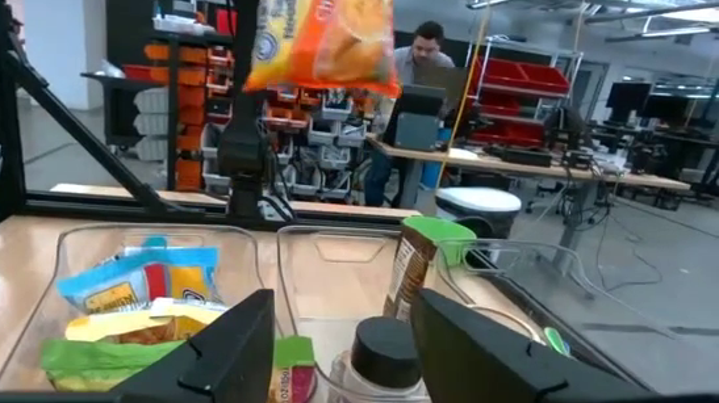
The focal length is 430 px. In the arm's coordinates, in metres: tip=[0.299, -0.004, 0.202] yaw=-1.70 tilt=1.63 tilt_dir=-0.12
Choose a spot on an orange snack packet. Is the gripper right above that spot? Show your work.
Orange snack packet: at (322, 40)
Spot straight below the gripper: below the image
Error right in the image: about -0.005 m
Error up in the image: about 0.254 m
Image right, in the arm's axes = (cos(yaw), sin(yaw)) = (cos(-1.70), sin(-1.70)) = (-0.129, -0.992)
Image up, in the arm's axes = (-sin(yaw), cos(yaw)) = (0.992, -0.129)
Move = error right * image right + error up * image up = -0.005 * (-0.129, -0.992) + 0.254 * (0.992, -0.129) = (0.253, -0.028) m
New position = tip + move = (0.299, -0.004) + (0.253, -0.028) = (0.552, -0.032) m
Length of the move = sqrt(0.253^2 + (-0.028)^2) = 0.255 m
Lined up (within 0.02 m)? 0.255 >= 0.02, so no
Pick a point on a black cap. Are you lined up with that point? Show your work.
Black cap: at (384, 353)
Spot straight below the gripper: below the image
Error right in the image: about 0.046 m
Error up in the image: about 0.115 m
Image right, in the arm's axes = (cos(yaw), sin(yaw)) = (cos(-1.70), sin(-1.70)) = (-0.129, -0.992)
Image up, in the arm's axes = (-sin(yaw), cos(yaw)) = (0.992, -0.129)
Move = error right * image right + error up * image up = 0.046 * (-0.129, -0.992) + 0.115 * (0.992, -0.129) = (0.108, -0.060) m
New position = tip + move = (0.299, -0.004) + (0.108, -0.060) = (0.407, -0.064) m
Length of the move = sqrt(0.108^2 + (-0.060)^2) = 0.124 m
Lined up (within 0.02 m)? 0.124 >= 0.02, so no
